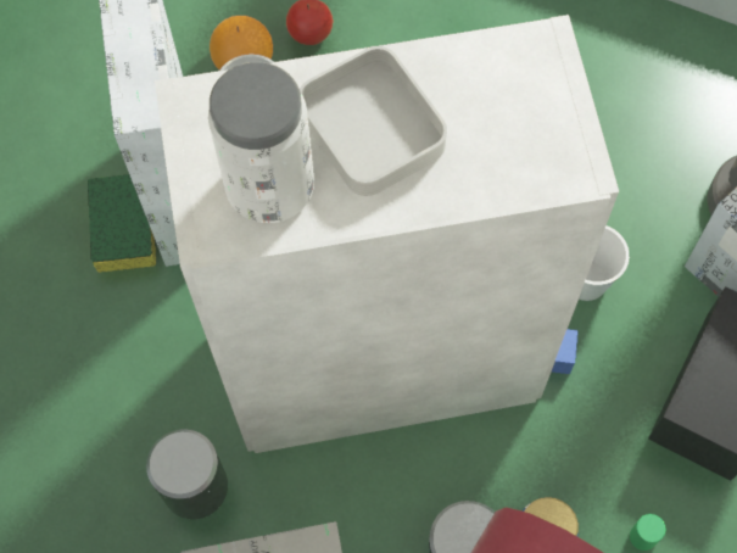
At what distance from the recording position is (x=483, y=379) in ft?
4.519

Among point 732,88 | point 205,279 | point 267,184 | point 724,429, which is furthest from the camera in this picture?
point 732,88

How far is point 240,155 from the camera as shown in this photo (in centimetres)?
89.4

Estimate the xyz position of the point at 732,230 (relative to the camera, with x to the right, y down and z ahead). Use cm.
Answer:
(39.8, -5.0, 141.5)

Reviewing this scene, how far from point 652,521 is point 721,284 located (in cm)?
30.2

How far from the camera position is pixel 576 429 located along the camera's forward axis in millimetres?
1484

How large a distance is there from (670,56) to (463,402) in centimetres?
56.0

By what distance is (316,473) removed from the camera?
4.814 ft

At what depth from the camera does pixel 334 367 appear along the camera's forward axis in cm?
125.2

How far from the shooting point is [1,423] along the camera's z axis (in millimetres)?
1494

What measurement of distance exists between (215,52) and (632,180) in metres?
0.542

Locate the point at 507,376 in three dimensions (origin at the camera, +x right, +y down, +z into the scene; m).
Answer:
(0.148, 0.107, 1.385)

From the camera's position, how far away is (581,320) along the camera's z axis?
60.41 inches

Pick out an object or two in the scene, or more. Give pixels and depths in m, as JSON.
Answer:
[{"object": "box", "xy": [730, 384], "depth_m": 1.410}, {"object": "cylinder", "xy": [647, 532], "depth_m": 1.392}, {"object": "can", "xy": [457, 532], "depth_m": 1.404}, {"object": "tray", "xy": [373, 121], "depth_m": 1.027}]

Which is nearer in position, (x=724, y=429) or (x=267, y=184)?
(x=267, y=184)

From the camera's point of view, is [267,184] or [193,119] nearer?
[267,184]

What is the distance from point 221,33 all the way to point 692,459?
0.762 meters

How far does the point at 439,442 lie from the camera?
1479 millimetres
